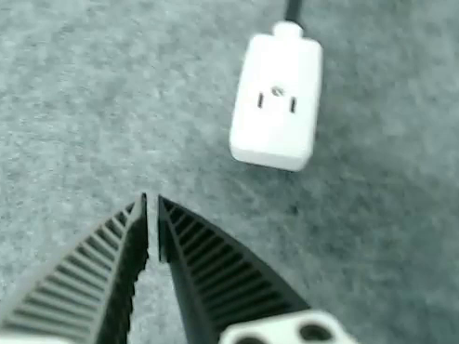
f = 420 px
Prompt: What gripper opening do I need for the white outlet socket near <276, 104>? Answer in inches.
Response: 1.2 in

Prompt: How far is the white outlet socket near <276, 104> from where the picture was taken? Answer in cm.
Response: 15.3 cm

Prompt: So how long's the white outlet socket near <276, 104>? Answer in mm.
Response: 58 mm

